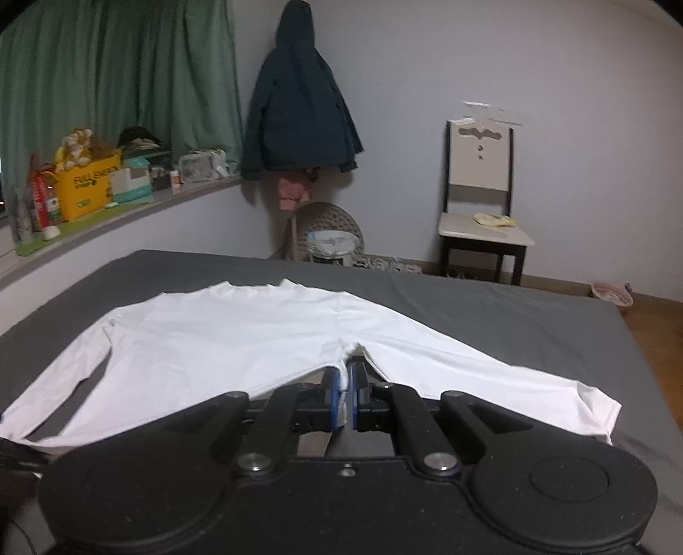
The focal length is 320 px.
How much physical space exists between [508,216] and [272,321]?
1466 millimetres

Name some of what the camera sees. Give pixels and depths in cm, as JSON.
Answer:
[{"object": "woven basket", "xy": [330, 216], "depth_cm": 183.2}, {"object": "hanging dark jacket", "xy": [299, 115], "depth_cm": 128.2}, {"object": "dark grey bed", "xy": [512, 308], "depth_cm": 60.6}, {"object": "yellow box", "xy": [90, 184], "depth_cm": 93.8}, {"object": "chair", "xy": [469, 226], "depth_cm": 138.5}, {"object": "white long-sleeved shirt", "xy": [239, 337], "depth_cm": 54.2}]

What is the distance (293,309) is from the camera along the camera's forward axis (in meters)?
0.606

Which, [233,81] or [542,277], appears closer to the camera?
[233,81]

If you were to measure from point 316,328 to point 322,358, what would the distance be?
82mm

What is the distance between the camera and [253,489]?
4.8 centimetres

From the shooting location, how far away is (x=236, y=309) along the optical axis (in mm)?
604

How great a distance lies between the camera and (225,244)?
4.895 ft

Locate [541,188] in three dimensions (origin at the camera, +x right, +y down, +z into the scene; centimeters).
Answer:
(108.3, -60.7, 147.5)

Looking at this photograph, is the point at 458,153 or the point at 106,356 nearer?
the point at 106,356

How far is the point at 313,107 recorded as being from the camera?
1.279m

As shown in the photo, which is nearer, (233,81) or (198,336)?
(198,336)

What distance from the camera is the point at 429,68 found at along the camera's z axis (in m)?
1.341

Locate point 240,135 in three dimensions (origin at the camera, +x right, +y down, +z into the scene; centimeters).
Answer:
(-53.7, -78.7, 135.1)

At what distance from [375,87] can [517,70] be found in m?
0.813

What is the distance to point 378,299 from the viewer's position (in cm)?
65.2

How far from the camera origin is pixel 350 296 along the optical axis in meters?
0.633

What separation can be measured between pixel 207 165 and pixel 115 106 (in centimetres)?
73.3
